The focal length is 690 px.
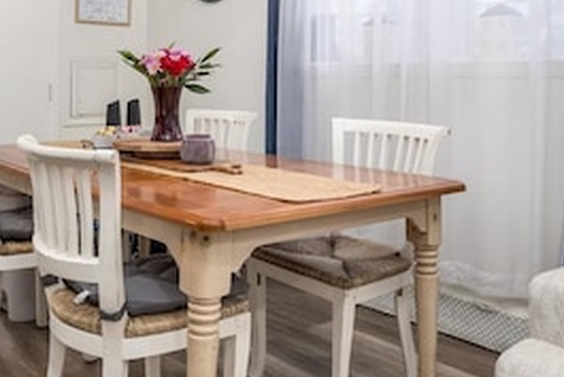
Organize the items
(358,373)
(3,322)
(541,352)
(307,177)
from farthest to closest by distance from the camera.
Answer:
1. (3,322)
2. (358,373)
3. (307,177)
4. (541,352)

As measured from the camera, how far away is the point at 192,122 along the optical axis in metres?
3.50

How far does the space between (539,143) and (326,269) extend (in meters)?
1.15

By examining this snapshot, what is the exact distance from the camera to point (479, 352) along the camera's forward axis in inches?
112

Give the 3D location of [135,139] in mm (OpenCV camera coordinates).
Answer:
(-588, -200, 2730)

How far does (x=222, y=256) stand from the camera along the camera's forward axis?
1667 mm

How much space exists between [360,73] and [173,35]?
1.73 m

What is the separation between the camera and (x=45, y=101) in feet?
14.6

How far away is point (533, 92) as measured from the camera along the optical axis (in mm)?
2776

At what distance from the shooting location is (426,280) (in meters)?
2.18

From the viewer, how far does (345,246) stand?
2445mm

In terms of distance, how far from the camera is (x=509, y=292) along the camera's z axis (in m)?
2.99

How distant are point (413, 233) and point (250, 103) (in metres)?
2.21

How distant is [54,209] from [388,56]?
6.62 feet

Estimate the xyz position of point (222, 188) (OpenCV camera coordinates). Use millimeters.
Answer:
(-172, -5, 1986)

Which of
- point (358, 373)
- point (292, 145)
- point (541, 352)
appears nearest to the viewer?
point (541, 352)

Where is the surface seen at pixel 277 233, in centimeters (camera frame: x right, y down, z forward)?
(-1, 11, 179)

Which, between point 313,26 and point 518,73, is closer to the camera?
point 518,73

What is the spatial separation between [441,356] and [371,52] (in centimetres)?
146

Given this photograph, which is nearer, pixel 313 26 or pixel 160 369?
pixel 160 369

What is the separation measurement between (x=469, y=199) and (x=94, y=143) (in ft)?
5.34

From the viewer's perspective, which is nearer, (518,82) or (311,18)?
(518,82)

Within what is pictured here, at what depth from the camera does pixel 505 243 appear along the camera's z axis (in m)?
3.00
